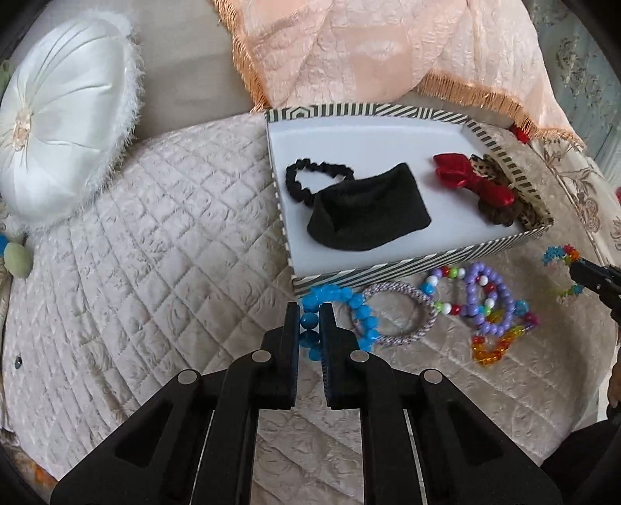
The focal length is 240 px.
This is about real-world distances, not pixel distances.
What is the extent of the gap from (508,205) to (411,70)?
0.261m

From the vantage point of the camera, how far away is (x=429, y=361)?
0.149m

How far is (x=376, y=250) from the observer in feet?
0.647

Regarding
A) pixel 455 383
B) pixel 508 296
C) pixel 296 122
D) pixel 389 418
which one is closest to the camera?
pixel 389 418

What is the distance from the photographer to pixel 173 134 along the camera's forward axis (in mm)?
333

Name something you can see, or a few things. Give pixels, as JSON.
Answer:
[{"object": "bright blue beaded bracelet", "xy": [341, 316]}]

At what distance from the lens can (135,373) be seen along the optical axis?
14.2 cm

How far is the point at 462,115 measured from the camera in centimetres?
28.3

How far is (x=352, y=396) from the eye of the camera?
0.065m

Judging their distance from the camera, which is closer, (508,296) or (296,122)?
(508,296)

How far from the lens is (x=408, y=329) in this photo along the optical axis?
0.538 ft

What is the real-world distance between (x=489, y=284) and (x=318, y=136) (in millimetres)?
258

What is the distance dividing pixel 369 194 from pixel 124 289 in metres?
0.241

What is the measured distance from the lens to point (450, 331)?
16.1cm

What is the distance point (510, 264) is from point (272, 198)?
0.872ft

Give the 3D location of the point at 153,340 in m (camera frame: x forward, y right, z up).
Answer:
(0.159, -0.127, -0.071)

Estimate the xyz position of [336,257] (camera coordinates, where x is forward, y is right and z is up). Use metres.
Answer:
(0.194, 0.024, -0.002)

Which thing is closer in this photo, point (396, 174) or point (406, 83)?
point (396, 174)
